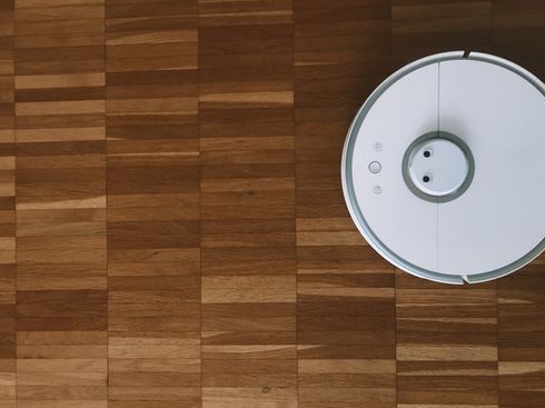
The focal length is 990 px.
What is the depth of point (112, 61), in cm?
171.1
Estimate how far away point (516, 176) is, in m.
1.466
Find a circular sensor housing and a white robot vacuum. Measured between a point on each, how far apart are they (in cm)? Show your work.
Circular sensor housing: pixel (438, 167), depth ≈ 145.9 cm
White robot vacuum: pixel (459, 167), depth ≈ 146.2 cm
Offset in the image plane ≈ 3.1 cm
Depth offset = 146.2 − 145.9 = 0.3 cm
Total distance = √(offset in the image plane² + depth offset²) = √(3.1² + 0.3²) = 3.1 cm
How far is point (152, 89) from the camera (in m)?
1.704
